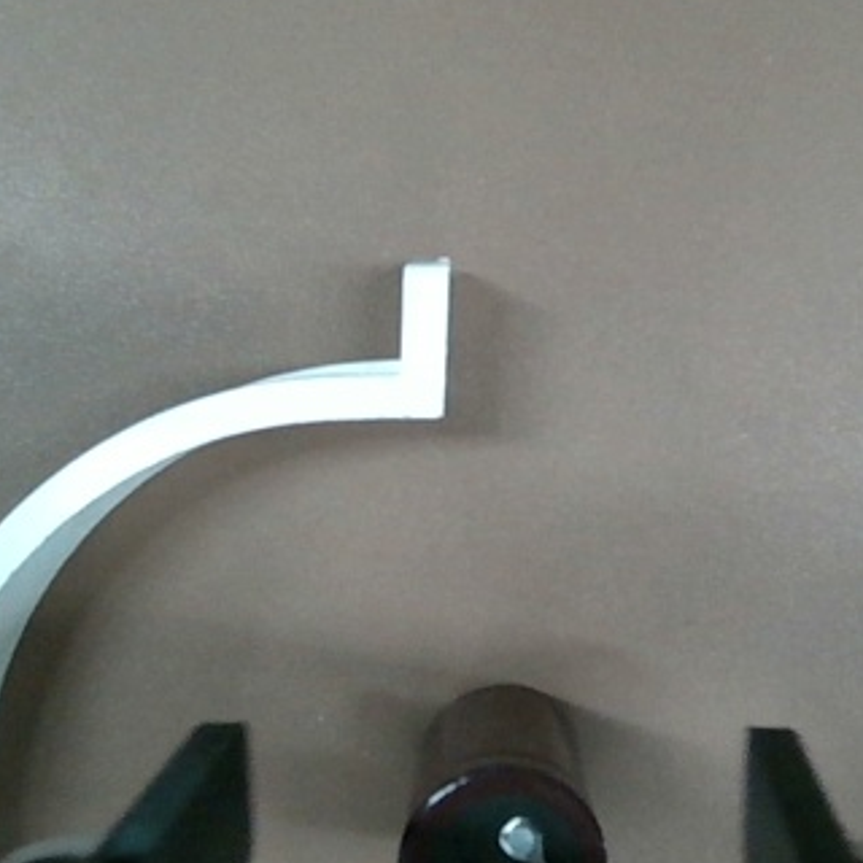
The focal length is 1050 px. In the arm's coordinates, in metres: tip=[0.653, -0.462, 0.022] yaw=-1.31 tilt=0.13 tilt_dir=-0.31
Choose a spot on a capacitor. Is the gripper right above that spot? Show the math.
Capacitor: pixel (502, 856)
Where the gripper would land: (495, 803)
Gap right in the image ≈ 0.001 m
Gap up in the image ≈ -0.001 m
Image right, in the arm's axes = (cos(yaw), sin(yaw)) = (cos(-1.31), sin(-1.31)) = (0.258, -0.966)
Image up, in the arm's axes = (-sin(yaw), cos(yaw)) = (0.966, 0.258)
Move = gap right · image right + gap up · image up = 0.001 · (0.258, -0.966) + (-0.001) · (0.966, 0.258) = (-0.001, -0.001) m
New position = tip + move = (0.653, -0.462) + (-0.001, -0.001) = (0.652, -0.463) m
Length of the move = √((-0.001)² + (-0.001)²) = 0.001 m
Lined up (within 0.02 m)? 0.001 < 0.02, so yes
